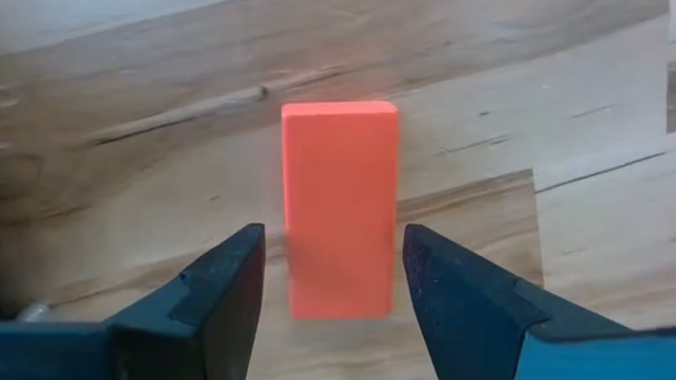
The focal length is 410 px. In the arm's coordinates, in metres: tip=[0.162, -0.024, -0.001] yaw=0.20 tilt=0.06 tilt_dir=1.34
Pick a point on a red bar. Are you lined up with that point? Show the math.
Red bar: at (338, 207)
Going straight down, the gripper lands at: (341, 245)
Offset right in the picture ≈ -0.001 m
Offset up in the picture ≈ 0.011 m
Picture right, in the arm's axes = (cos(yaw), sin(yaw)) = (cos(0.20), sin(0.20)) = (0.980, 0.199)
Picture up, in the arm's axes = (-sin(yaw), cos(yaw)) = (-0.199, 0.980)
Move = offset right × picture right + offset up × picture up = -0.001 × (0.980, 0.199) + 0.011 × (-0.199, 0.980) = (-0.003, 0.011) m
Target = tip + move = (0.162, -0.024) + (-0.003, 0.011) = (0.159, -0.013) m
Distance to move = √((-0.003)² + 0.011²) = 0.011 m
Lined up (within 0.02 m)? 0.011 < 0.02, so yes
